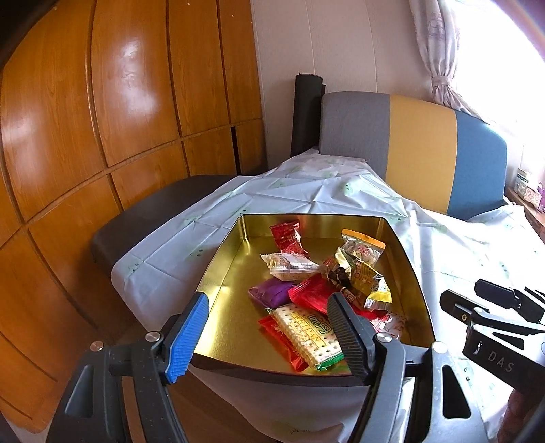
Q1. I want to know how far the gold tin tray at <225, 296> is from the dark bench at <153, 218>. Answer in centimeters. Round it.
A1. About 40 cm.

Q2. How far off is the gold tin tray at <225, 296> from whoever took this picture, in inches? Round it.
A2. About 12 in.

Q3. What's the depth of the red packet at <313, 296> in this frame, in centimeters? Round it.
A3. About 23 cm.

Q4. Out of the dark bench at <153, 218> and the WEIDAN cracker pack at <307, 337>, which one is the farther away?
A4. The dark bench.

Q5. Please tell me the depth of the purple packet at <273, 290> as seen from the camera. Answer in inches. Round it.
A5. About 10 in.

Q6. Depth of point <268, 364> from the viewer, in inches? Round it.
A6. About 8 in.

